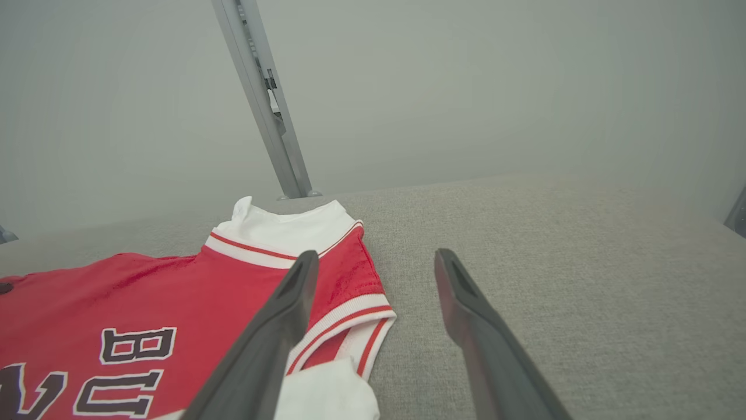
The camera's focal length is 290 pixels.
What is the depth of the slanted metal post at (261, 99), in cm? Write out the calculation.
Actual span ≈ 7.3 cm
Endpoints: (249, 103), (283, 92)
Span in pixels = √((283 − 249)² + (103 − 92)²) = 36 px
Depth = focal length × actual span ÷ span in pixels = 290 × 7.3 ÷ 36 = 58.8 cm
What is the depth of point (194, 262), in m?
0.254
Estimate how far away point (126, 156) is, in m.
0.665
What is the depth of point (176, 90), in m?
0.570
